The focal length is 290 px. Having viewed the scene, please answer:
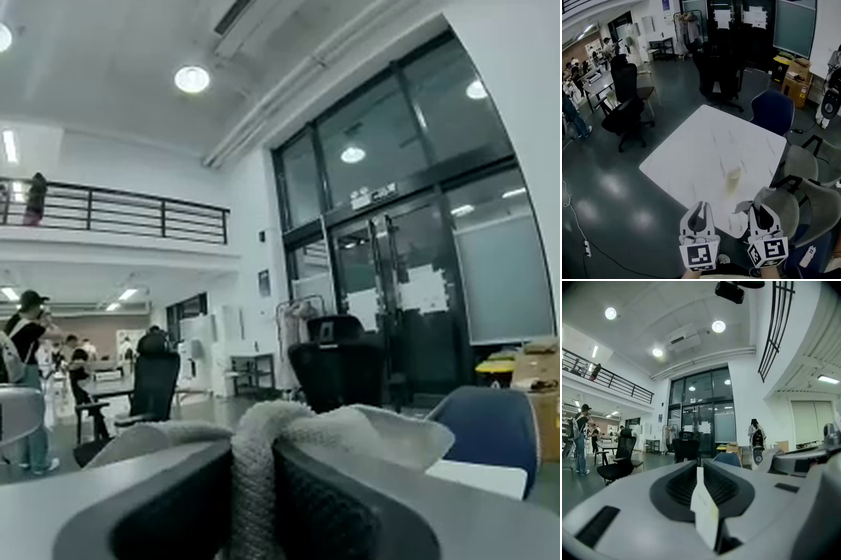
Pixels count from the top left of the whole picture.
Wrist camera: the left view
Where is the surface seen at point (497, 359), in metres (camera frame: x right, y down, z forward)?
(2.158, 0.744, 2.450)

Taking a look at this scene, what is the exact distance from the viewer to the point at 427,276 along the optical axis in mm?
3141

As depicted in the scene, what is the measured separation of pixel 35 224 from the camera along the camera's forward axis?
3323 millimetres

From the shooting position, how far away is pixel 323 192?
4323 millimetres

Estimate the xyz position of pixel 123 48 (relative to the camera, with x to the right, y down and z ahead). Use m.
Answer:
(-2.342, -3.682, 3.505)

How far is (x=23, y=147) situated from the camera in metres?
4.401

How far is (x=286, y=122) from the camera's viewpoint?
438.6cm

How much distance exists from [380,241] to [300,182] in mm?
1845

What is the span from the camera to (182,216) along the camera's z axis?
16.169 ft

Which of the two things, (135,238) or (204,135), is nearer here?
(135,238)

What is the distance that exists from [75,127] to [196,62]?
7.569 ft

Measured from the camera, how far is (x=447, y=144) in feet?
9.737

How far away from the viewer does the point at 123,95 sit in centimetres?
426.6

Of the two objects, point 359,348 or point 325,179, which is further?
point 325,179

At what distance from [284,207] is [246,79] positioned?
7.803 feet

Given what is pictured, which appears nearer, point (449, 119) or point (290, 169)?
point (449, 119)

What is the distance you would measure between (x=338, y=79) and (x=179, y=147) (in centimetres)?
309.0
